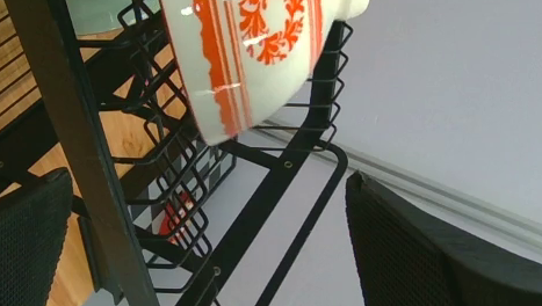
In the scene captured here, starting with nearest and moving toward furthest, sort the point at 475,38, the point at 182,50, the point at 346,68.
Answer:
the point at 182,50
the point at 475,38
the point at 346,68

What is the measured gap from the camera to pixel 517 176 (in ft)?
2.439

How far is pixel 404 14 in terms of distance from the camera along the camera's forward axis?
0.635m

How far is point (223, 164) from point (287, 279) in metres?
0.212

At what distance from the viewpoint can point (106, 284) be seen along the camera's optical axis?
2.168 ft

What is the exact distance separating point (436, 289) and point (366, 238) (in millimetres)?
42

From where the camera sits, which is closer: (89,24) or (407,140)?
(89,24)

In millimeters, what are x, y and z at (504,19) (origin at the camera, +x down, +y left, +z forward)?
(-153, -264, 579)

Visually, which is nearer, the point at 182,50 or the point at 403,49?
the point at 182,50

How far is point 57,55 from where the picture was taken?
0.379 feet

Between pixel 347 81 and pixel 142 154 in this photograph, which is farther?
pixel 347 81

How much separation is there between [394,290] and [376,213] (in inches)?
0.72

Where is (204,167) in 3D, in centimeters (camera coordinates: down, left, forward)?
(2.1, 10.4, 77.1)

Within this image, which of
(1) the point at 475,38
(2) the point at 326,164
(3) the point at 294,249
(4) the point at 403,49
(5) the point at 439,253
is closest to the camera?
(5) the point at 439,253

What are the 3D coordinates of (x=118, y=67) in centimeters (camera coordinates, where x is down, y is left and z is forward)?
(-7.8, 14.0, 44.3)

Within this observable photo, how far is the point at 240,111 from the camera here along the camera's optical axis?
0.142 metres

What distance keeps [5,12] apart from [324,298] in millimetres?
562

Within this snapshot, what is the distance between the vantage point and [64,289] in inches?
23.89

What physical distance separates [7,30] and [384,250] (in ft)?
1.220

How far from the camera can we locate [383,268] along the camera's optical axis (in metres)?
0.117

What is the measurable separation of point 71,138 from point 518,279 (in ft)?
0.380

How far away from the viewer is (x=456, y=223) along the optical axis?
81.7 centimetres

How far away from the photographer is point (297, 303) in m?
0.729
